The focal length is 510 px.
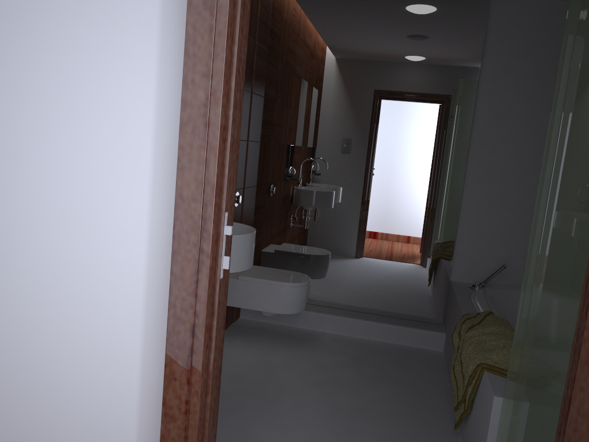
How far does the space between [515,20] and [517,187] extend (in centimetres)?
107

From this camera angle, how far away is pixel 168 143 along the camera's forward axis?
3.40ft

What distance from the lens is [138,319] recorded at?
1.10 metres

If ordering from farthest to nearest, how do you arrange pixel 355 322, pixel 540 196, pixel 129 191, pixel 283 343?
pixel 355 322
pixel 283 343
pixel 540 196
pixel 129 191

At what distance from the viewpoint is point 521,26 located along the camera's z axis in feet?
10.7

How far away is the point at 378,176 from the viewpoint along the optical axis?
139 inches

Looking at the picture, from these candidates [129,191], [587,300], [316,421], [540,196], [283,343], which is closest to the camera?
[587,300]

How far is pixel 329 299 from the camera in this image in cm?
372

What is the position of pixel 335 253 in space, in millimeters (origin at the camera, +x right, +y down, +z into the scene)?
(296, 234, 3672)

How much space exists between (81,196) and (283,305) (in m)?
2.17

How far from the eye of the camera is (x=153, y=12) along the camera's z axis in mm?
1008

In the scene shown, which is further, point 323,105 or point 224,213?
point 323,105

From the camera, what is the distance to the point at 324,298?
373 cm

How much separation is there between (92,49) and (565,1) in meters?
3.18

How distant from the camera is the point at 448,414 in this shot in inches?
102

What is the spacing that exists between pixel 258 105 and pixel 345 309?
1581 millimetres

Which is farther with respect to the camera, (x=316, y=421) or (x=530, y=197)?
(x=530, y=197)

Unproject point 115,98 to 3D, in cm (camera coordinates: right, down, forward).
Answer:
(-37, -25, 105)

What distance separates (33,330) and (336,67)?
9.28 ft

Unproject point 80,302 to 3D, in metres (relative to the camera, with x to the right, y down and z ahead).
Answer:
(-0.47, 0.18, 1.12)

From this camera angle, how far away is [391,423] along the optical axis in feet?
8.05

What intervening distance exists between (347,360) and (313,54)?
206cm

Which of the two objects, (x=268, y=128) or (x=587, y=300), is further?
(x=268, y=128)
